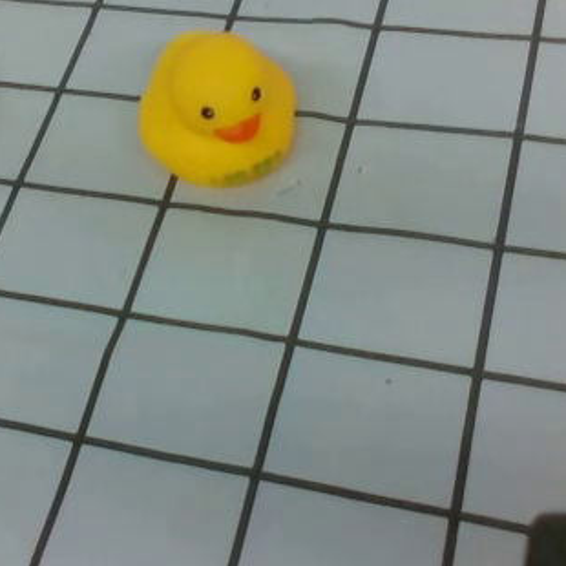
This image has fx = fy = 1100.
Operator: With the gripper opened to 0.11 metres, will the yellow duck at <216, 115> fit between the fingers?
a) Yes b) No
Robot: a
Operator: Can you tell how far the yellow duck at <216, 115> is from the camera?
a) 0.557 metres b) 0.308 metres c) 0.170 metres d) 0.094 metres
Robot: b
